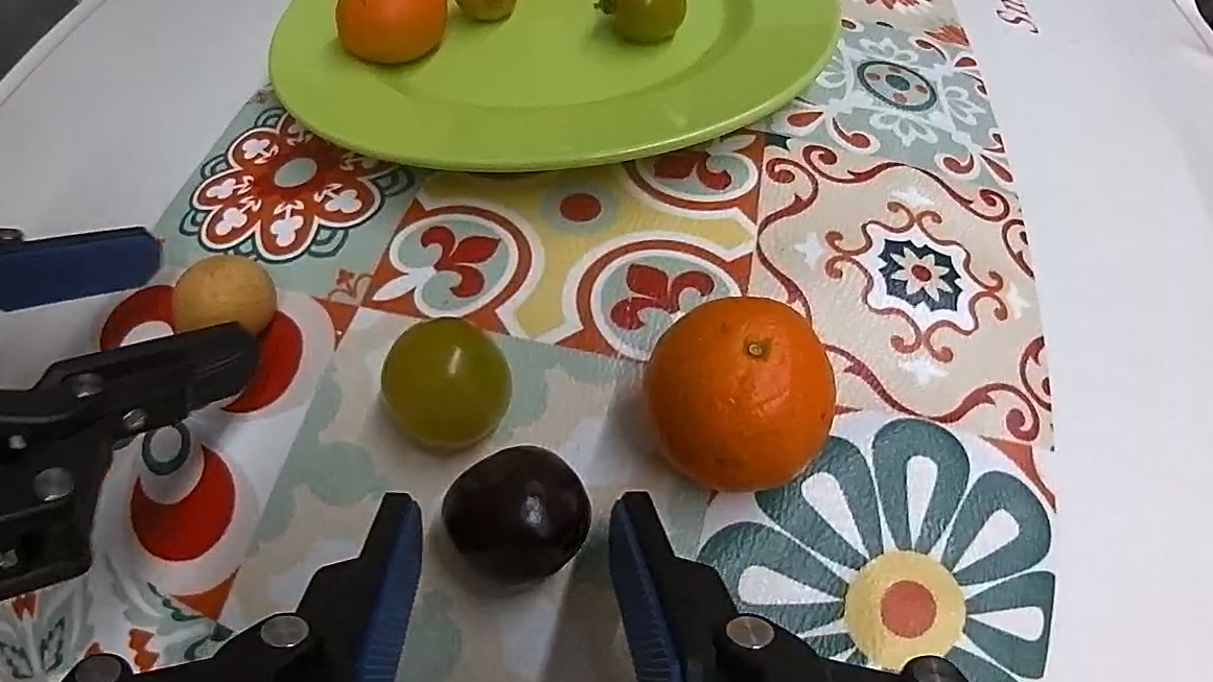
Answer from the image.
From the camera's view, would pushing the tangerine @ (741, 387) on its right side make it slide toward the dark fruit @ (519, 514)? yes
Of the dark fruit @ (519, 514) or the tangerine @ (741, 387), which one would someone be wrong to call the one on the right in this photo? the dark fruit
